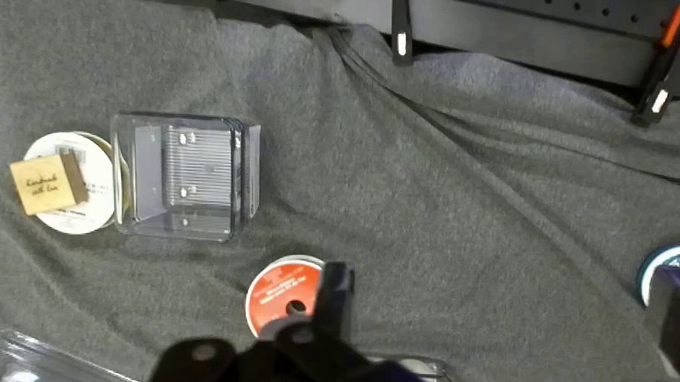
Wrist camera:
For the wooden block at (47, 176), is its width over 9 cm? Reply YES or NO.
NO.
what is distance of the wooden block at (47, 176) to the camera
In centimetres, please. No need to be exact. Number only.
51
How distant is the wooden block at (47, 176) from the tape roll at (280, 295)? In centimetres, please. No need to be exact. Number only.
24
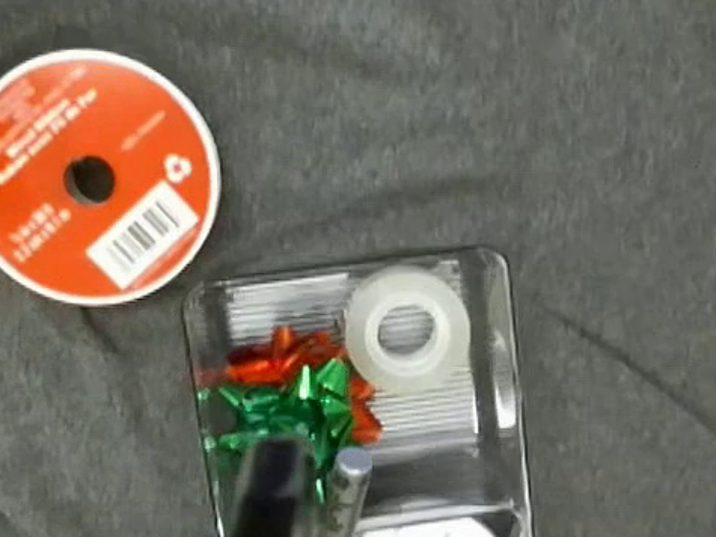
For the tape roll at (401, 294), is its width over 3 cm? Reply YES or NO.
YES.
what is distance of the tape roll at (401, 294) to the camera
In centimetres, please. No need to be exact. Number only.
47
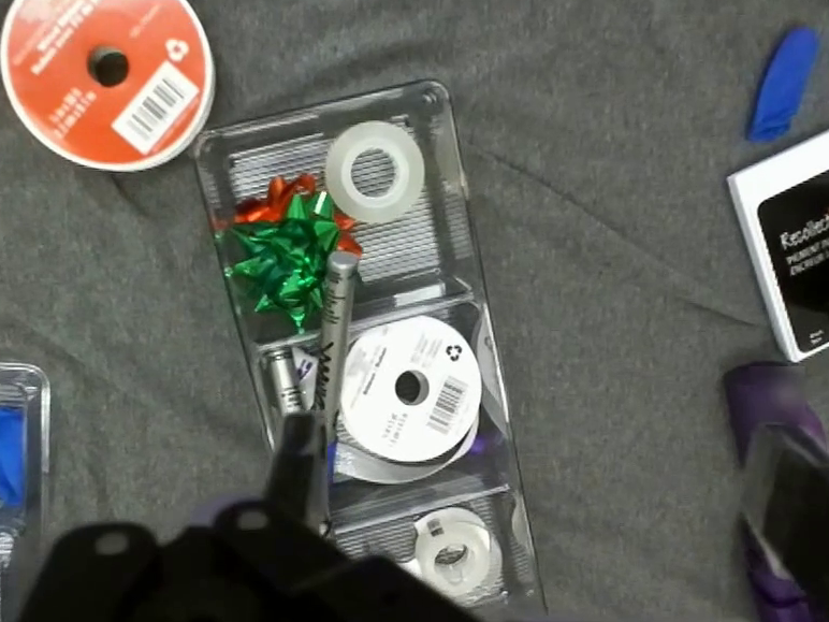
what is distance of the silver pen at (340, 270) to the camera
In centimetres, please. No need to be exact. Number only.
37
